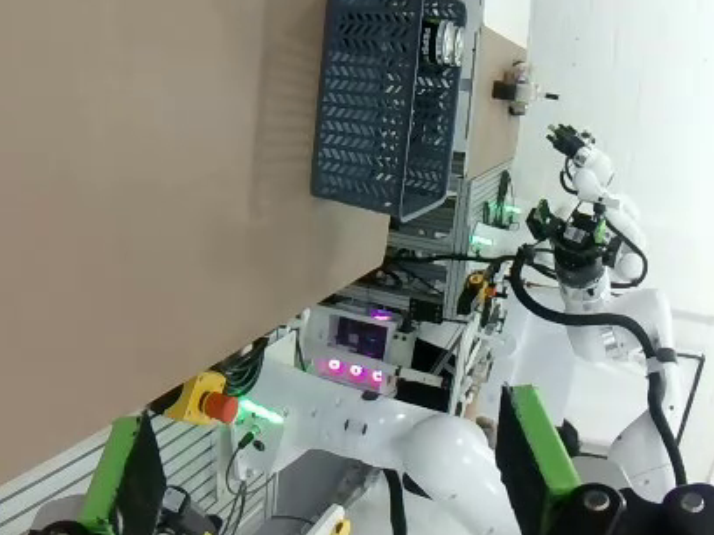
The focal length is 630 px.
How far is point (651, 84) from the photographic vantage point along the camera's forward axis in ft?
12.933

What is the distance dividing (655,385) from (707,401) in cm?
385.7

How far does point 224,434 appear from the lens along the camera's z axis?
99.6 cm

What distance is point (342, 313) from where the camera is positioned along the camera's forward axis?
10.036 feet

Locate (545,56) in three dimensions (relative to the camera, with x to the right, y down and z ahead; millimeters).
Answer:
(1363, -1489, 4221)

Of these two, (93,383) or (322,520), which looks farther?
(322,520)

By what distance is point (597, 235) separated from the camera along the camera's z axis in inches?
35.90

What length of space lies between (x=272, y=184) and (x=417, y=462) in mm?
451

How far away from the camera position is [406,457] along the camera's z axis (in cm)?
89.6

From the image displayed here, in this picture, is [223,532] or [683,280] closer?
[223,532]

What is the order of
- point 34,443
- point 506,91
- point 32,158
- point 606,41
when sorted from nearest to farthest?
point 32,158
point 34,443
point 506,91
point 606,41

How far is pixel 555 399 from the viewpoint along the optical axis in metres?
2.919

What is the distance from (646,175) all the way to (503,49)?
6.272 ft

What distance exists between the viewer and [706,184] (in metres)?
3.889

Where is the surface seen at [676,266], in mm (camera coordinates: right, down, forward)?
(2241, 11, 4060)

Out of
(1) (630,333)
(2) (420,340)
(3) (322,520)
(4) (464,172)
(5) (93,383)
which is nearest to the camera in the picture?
(5) (93,383)

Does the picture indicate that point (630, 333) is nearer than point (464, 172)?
Yes

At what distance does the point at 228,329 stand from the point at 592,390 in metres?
3.870

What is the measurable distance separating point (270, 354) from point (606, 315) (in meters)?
0.562

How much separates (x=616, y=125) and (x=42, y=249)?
431.3 centimetres

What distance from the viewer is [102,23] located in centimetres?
42.1

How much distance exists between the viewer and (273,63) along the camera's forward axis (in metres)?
0.662

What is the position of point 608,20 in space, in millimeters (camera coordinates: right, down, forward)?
(1790, -1712, 3983)
